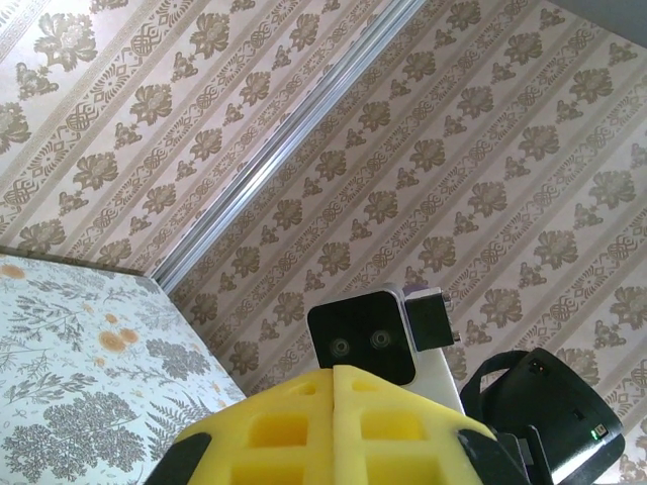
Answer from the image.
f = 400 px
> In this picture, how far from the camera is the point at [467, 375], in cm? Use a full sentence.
From the lens, the point at [467, 375] is about 66.5 cm away.
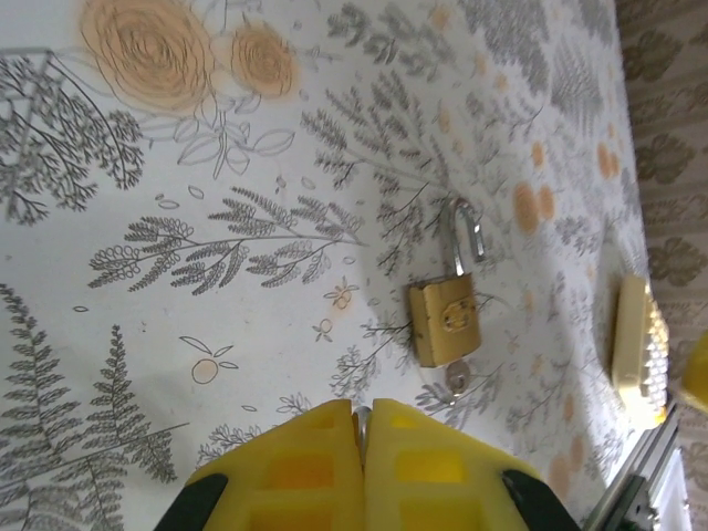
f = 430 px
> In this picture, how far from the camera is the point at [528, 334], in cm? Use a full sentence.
From the lens, the point at [528, 334] is about 30.0 cm away.
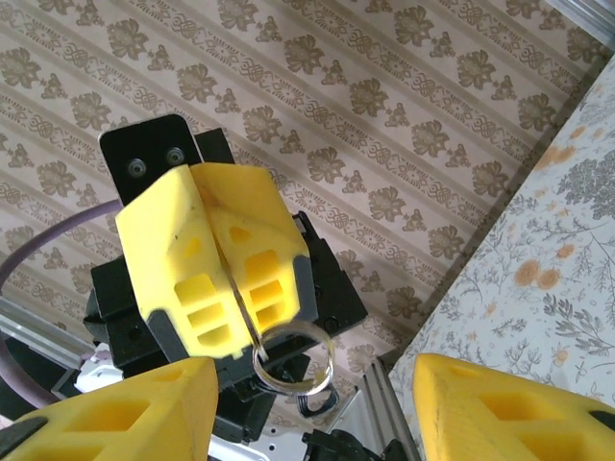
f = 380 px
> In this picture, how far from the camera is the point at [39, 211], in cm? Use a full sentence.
From the lens, the point at [39, 211] is about 70.1 cm away.
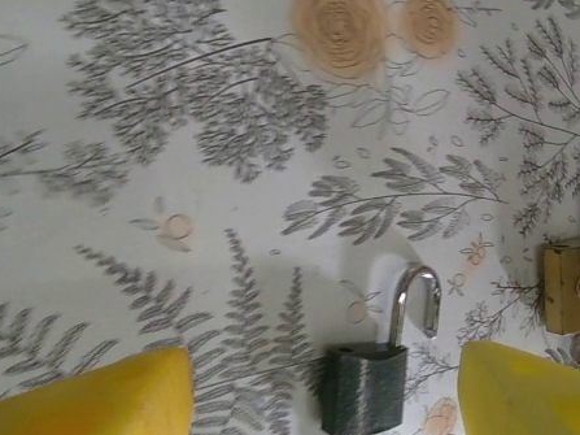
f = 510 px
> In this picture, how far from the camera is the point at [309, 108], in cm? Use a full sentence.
From the lens, the point at [309, 108] is about 17.2 cm away.
